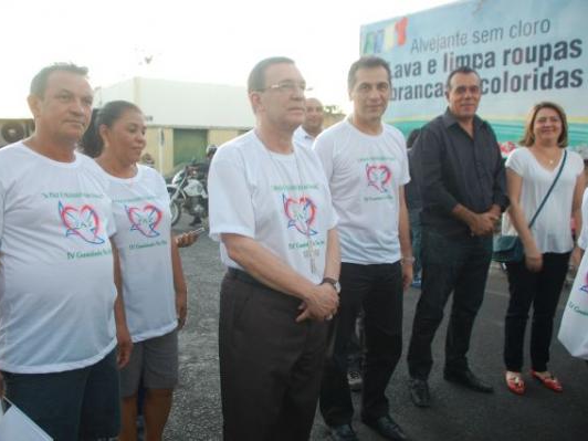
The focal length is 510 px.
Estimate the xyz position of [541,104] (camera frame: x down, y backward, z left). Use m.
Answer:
(-0.82, -3.65, -1.75)

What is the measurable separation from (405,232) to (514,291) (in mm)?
1082

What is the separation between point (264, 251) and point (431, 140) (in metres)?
1.89

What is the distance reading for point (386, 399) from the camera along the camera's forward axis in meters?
3.12

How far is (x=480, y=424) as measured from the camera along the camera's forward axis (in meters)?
3.17

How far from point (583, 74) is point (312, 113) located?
3383 mm

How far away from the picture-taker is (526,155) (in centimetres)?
359

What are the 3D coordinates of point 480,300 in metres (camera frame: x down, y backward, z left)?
(0.56, -3.60, -1.31)

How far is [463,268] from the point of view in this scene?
3506mm

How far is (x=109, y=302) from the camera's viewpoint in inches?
80.5

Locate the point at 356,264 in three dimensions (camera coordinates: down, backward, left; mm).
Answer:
(249, -2869, -351)

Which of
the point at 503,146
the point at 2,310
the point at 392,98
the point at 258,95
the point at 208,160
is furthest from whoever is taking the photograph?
the point at 208,160

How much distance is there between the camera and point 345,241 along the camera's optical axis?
114 inches

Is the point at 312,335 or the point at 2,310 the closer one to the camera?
the point at 2,310

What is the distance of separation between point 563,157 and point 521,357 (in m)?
1.45

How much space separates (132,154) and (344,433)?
1947 mm

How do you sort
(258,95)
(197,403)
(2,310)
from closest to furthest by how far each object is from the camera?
(2,310) → (258,95) → (197,403)

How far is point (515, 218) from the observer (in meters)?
3.58

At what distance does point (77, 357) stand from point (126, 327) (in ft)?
1.39

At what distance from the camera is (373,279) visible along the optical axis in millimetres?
2906

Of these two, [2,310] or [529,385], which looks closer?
[2,310]

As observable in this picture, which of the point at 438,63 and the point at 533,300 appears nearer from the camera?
the point at 533,300

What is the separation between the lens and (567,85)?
239 inches
